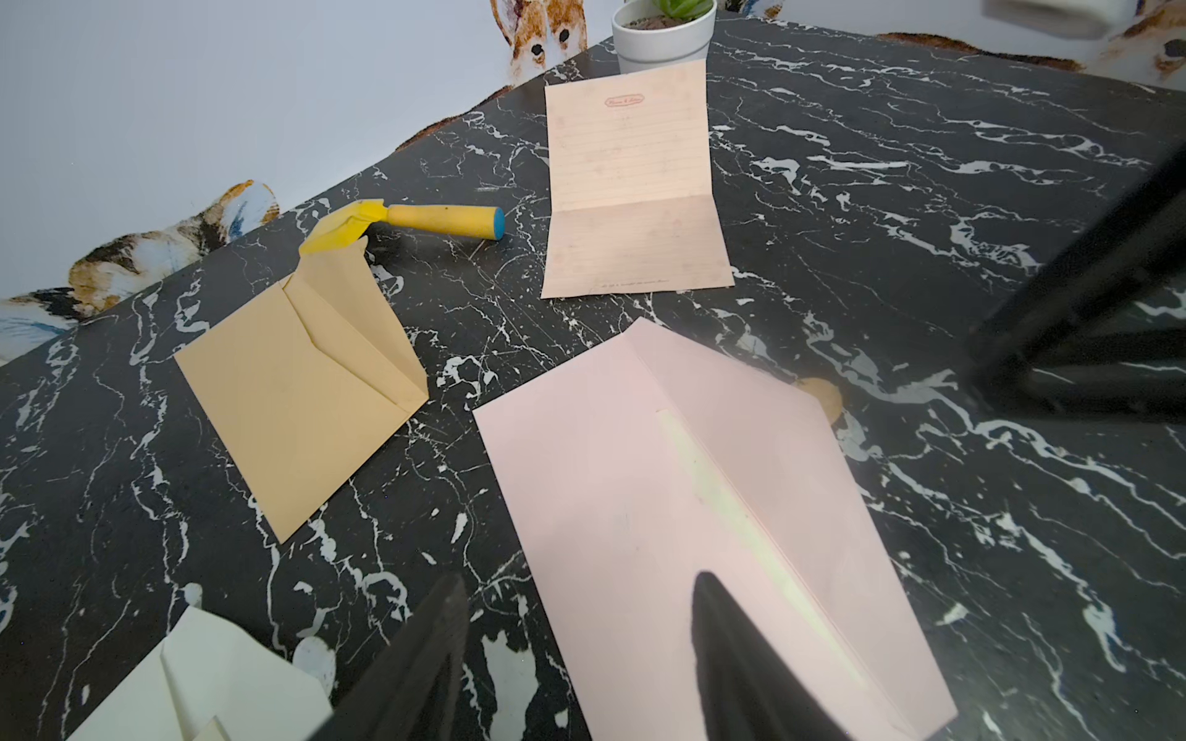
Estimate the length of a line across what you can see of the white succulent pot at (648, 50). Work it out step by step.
Actual span ≈ 8.4 cm
Opposite edges: (613, 36), (711, 36)
Span in the image = 711 − 613 = 98 px
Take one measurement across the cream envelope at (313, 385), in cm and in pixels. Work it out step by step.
Actual span ≈ 14.3 cm
Opposite edges: (222, 439), (404, 334)
Span in the image = √((404 − 222)² + (439 − 334)²) = 210 px
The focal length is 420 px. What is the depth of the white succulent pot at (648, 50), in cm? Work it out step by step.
Distance = focal length × actual span ÷ span in the image = 420 × 8.4 ÷ 98 = 36.0 cm
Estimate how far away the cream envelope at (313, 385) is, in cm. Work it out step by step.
Distance = focal length × actual span ÷ span in the image = 420 × 14.3 ÷ 210 = 28.6 cm
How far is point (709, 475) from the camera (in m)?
0.218
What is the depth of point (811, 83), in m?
0.425
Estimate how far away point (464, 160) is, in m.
0.446
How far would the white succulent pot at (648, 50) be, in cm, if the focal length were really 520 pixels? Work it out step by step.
Distance = focal length × actual span ÷ span in the image = 520 × 8.4 ÷ 98 = 44.6 cm
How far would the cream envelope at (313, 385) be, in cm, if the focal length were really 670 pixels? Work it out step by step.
Distance = focal length × actual span ÷ span in the image = 670 × 14.3 ÷ 210 = 45.6 cm
